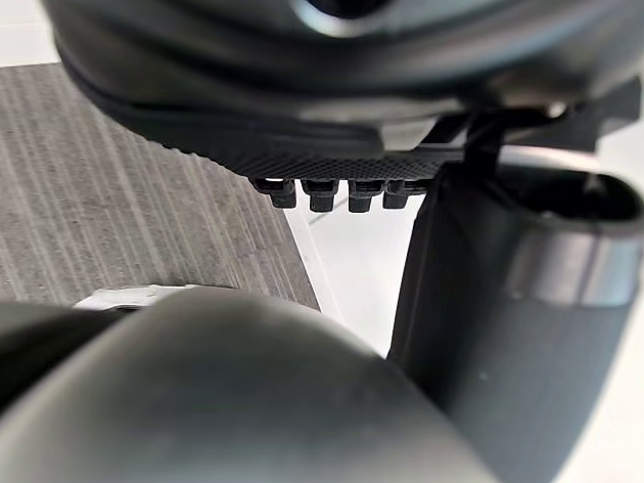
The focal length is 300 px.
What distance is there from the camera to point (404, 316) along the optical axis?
0.065 meters

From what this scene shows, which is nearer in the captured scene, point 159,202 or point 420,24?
point 420,24

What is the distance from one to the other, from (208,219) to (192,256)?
0.080 m

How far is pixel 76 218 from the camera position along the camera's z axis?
0.530 metres

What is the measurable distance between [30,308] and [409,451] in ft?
0.311

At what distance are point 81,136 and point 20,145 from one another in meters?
0.085

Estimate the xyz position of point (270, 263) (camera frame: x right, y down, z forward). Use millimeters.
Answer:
(-110, 49, 669)

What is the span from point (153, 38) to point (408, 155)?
5.1cm

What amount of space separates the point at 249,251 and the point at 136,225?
0.205 m

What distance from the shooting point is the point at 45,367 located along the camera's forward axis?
2.46 inches

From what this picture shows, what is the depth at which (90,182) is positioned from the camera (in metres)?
0.548

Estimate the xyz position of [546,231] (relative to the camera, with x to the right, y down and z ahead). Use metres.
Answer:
(0.030, -0.001, 0.039)

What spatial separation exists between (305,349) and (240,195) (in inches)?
24.67

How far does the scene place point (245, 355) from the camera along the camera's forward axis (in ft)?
0.230

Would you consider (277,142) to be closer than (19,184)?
Yes

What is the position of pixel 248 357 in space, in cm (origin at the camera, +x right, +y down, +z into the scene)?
(-1.7, 2.7, 7.0)

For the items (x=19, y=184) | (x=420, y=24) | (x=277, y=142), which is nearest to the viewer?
(x=420, y=24)

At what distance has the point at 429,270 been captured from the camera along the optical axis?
0.056 metres

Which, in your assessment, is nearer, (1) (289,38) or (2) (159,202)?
(1) (289,38)

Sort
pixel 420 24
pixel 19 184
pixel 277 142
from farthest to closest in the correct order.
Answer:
pixel 19 184 → pixel 277 142 → pixel 420 24

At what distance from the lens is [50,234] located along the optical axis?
510mm

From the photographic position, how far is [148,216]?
57.8 centimetres

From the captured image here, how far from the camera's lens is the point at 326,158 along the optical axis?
0.231ft
